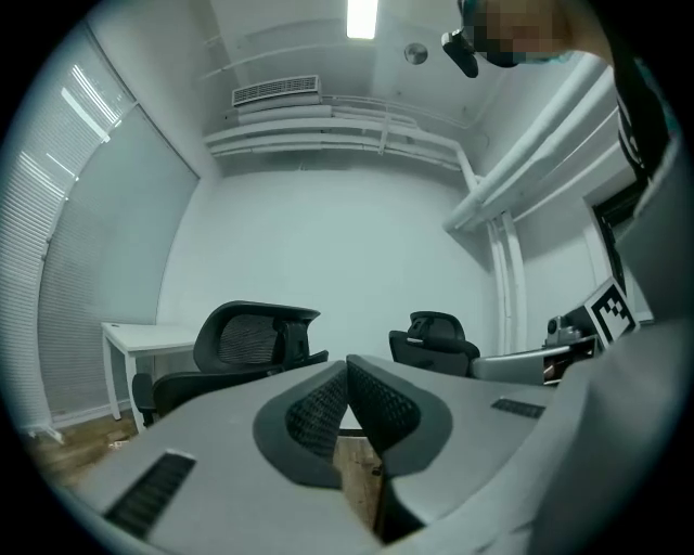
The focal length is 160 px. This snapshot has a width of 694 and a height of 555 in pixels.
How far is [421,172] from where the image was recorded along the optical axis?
169.6 centimetres

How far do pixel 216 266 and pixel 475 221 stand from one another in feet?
8.40

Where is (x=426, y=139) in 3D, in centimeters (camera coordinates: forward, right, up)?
(123.1, 78.7, 134.7)

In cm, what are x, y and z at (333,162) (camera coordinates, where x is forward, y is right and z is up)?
(170.5, -15.4, 135.3)

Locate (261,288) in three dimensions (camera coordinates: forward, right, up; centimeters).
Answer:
(132.2, -73.1, -11.1)

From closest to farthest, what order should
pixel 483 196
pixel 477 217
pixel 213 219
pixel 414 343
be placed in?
pixel 414 343 < pixel 483 196 < pixel 477 217 < pixel 213 219

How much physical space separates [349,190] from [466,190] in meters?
1.51

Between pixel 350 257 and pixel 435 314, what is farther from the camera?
pixel 350 257

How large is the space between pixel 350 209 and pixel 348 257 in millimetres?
502

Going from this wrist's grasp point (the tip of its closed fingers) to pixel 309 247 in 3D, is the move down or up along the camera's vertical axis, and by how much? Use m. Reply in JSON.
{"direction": "up", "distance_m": 0.307}

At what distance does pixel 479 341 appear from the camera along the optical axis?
124.2 cm

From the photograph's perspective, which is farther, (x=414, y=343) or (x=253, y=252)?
(x=253, y=252)

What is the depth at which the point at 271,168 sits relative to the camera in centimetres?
168.0

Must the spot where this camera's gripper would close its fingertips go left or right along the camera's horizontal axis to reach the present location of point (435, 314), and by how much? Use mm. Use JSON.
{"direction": "right", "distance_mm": 405}

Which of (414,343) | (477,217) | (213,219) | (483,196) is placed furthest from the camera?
(213,219)

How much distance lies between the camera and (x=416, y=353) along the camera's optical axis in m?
0.74

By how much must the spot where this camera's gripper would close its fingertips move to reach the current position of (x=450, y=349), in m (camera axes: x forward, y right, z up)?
(0.443, 0.404, -0.238)

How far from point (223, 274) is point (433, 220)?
84.20 inches

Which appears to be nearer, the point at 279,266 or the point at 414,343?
the point at 414,343

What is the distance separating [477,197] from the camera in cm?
101.1

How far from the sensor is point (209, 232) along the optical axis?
145.5 centimetres

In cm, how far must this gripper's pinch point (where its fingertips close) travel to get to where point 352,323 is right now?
120.7

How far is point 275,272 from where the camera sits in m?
1.36

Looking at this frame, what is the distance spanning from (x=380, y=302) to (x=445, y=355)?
2.471ft

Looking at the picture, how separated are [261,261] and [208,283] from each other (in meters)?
0.61

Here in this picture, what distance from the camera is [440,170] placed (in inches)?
68.02

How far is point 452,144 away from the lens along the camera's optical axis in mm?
1194
